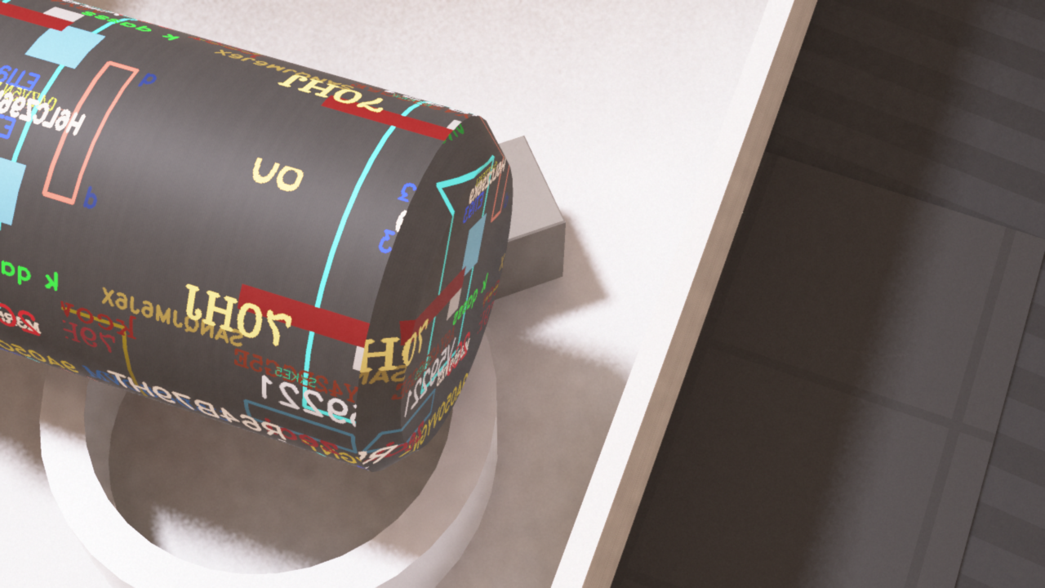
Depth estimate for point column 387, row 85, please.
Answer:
~415 mm
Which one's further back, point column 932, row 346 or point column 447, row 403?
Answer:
point column 932, row 346
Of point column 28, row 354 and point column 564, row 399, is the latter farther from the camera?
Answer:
yes
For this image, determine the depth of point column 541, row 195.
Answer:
~370 mm
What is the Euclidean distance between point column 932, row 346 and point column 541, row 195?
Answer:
~97 mm
